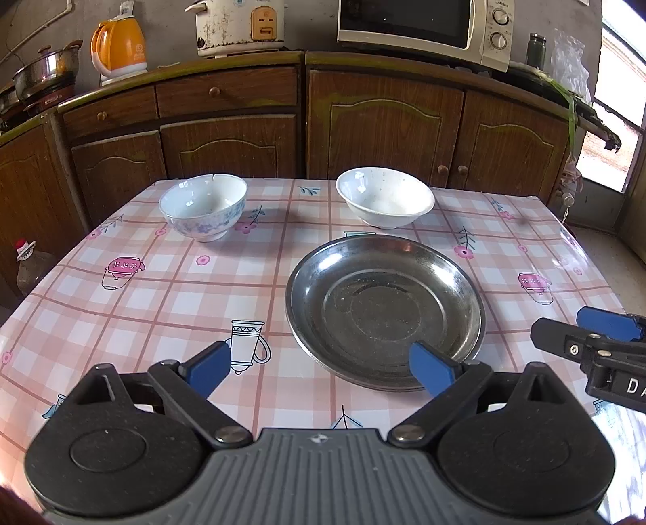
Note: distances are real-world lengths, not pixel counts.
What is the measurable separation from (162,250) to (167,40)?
1.062 metres

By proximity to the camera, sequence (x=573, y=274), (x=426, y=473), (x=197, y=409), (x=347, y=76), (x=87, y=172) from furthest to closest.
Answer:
(x=87, y=172)
(x=347, y=76)
(x=573, y=274)
(x=197, y=409)
(x=426, y=473)

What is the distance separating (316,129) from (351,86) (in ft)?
0.451

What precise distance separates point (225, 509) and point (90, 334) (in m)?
0.354

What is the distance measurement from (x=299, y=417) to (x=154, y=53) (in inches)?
53.68

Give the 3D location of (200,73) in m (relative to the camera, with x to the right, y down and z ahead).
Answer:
(-0.287, -0.484, 0.559)

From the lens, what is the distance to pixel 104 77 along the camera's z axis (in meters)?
0.600

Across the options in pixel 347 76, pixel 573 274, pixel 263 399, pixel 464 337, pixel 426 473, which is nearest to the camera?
pixel 426 473

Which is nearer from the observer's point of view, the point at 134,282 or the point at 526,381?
the point at 526,381

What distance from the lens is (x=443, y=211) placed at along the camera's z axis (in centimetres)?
50.4

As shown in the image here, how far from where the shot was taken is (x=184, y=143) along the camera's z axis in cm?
68.2

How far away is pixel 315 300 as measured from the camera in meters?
0.328

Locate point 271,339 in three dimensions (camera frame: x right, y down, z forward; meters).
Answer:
(-0.050, 0.065, 0.302)

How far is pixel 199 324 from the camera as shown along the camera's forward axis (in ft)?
1.017

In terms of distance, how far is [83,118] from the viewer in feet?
1.927

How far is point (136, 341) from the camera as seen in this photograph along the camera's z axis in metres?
0.283

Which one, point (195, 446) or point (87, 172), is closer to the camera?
point (195, 446)

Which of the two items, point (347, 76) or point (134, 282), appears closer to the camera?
point (134, 282)

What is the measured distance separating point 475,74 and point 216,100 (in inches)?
24.64

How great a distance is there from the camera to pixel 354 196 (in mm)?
473

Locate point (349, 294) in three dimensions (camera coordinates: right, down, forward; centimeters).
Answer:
(3.2, 2.1, 34.4)

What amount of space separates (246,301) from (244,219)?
0.171m

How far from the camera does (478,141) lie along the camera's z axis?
2.105 ft
